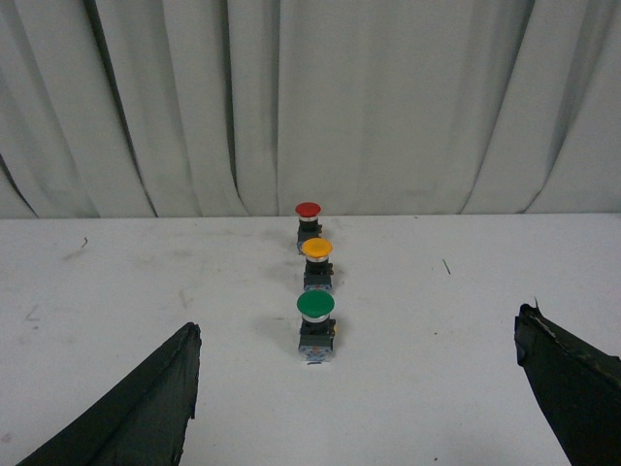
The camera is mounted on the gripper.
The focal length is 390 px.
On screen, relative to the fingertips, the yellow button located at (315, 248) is higher.
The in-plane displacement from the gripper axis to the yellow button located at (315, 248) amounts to 0.4 cm left and 18.1 cm down.
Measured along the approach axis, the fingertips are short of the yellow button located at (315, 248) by 33.2 cm.
